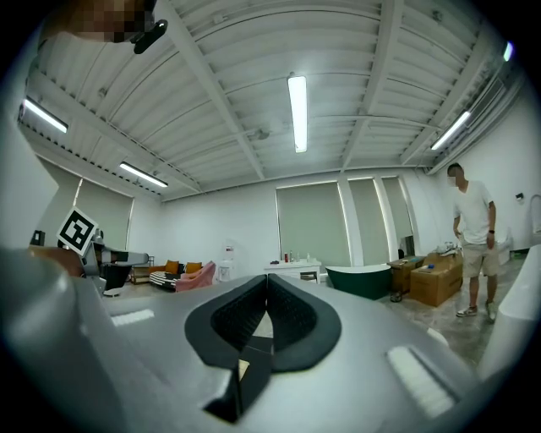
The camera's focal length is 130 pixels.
how far away is the surface at [165, 250] from the camera in this shot
Report lengths in m.
Answer:
approx. 3.26 m
How far does the surface at [207, 161] lie from the point of view of this shot (m)?
Answer:
approx. 2.38 m
Can you tell if the surface at [214, 166] is closer to the camera than the surface at [333, 274]? (Y/N)
Answer:
N
